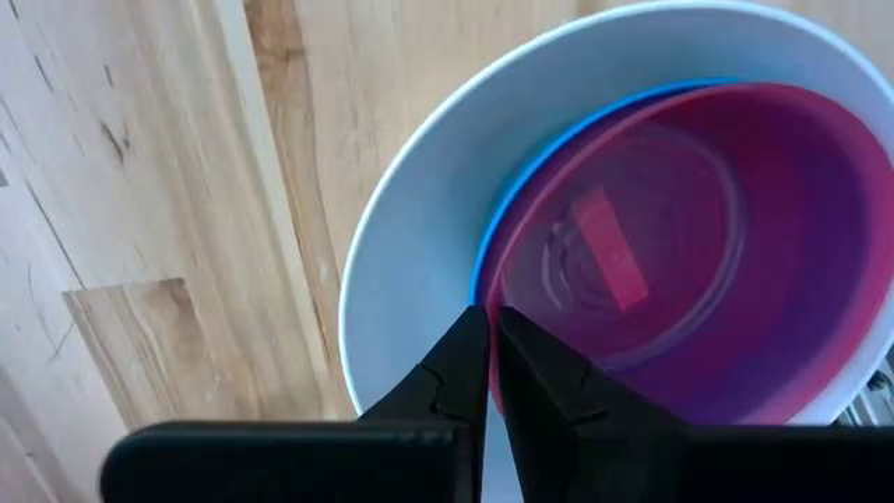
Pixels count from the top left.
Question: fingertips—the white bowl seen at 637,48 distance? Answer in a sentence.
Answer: The distance from the fingertips to the white bowl seen at 637,48 is 7.6 centimeters.

